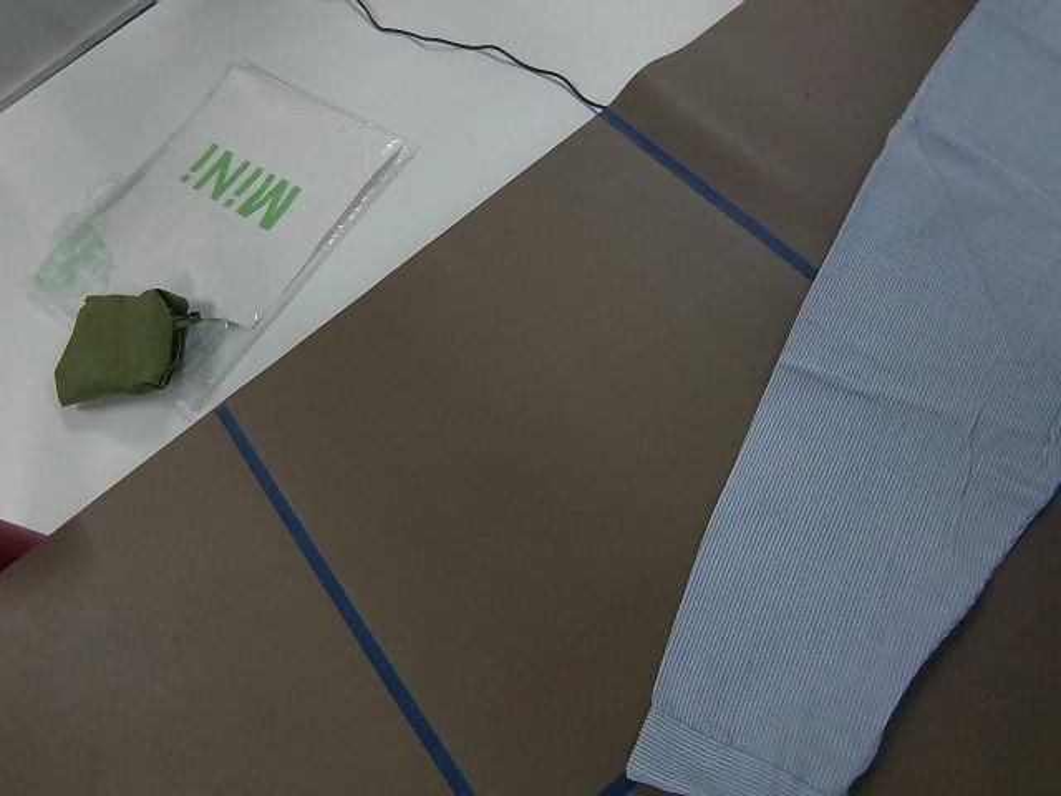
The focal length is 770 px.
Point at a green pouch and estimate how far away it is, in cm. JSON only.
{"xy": [126, 339], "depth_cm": 73.3}
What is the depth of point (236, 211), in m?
0.832
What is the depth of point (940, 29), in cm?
61.8
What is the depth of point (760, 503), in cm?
49.1
